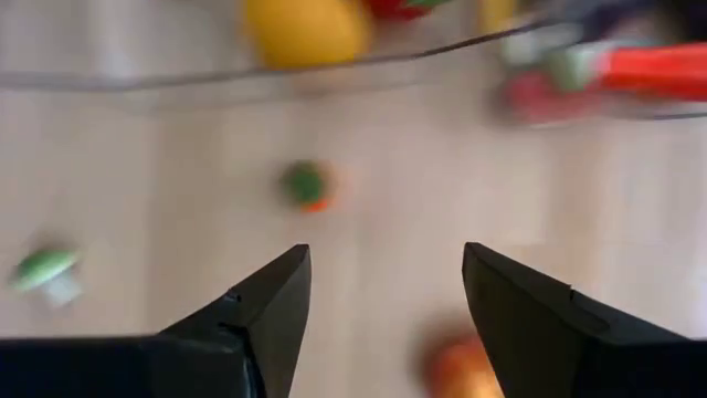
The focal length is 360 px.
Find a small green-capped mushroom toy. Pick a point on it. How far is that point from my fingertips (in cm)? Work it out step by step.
Where the fingertips would meet: at (387, 261), depth ≈ 10.9 cm
Small green-capped mushroom toy: at (42, 274), depth ≈ 22.8 cm
Forward = object depth − fingertip depth = 22.8 − 10.9 = 11.9 cm
Right of the fingertips ≈ -20.9 cm
Down from the fingertips ≈ 2.9 cm
Distance = √(forward² + right² + down²) = √(11.9² + (-20.9)² + 2.9²) = 24.2 cm
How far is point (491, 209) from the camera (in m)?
0.268
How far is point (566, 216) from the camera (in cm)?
27.5
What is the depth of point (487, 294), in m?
0.091
